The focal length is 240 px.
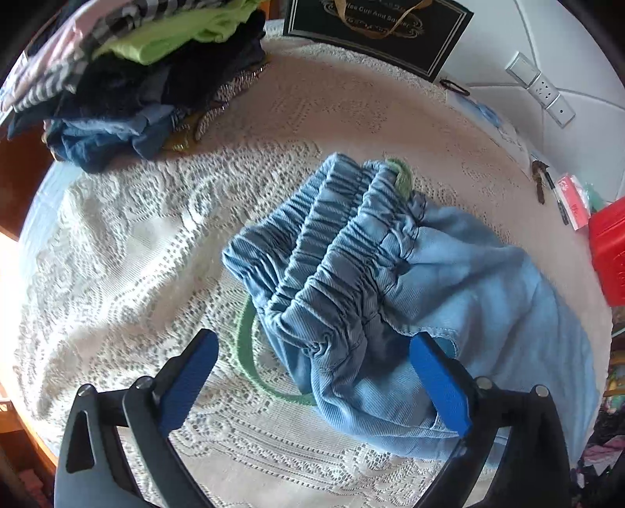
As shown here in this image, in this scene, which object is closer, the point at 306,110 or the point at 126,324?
the point at 126,324

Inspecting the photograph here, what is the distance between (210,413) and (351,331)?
11.2 cm

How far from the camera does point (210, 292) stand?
15.5 centimetres

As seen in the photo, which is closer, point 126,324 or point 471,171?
point 126,324

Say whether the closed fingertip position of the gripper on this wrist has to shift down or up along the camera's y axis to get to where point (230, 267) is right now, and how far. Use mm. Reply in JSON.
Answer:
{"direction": "up", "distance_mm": 33}

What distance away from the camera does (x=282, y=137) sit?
20.2 cm

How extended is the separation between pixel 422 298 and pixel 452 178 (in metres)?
0.166

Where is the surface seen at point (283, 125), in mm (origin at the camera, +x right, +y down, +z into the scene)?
(-28, -137, 207)

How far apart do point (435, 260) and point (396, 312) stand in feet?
0.144

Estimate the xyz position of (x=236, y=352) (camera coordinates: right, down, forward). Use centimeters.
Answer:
(-5.0, 5.9, 14.6)

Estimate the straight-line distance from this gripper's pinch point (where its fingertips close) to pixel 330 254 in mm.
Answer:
41

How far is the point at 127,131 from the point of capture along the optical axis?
12.5 cm

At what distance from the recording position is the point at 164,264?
0.506 feet

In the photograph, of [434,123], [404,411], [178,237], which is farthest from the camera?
[434,123]

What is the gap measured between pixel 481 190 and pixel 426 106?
0.476 ft

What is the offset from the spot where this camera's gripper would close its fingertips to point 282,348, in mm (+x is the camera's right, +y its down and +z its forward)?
(-17, 15, 4)

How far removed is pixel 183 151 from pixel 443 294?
0.238 metres

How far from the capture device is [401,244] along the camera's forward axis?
0.470 ft

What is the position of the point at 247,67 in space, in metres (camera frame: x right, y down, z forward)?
(-0.075, -0.229, 0.202)

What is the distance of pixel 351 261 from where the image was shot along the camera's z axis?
0.448 feet

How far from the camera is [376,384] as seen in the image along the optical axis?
0.127 m

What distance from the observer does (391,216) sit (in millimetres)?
145

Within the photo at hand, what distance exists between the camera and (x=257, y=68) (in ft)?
0.696

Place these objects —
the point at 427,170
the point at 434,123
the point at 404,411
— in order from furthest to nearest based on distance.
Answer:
the point at 434,123 → the point at 427,170 → the point at 404,411

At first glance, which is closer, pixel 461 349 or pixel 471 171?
pixel 461 349

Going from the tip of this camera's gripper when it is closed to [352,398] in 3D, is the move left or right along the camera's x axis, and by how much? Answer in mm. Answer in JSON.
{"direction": "right", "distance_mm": 24}

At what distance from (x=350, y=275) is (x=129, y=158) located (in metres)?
0.240
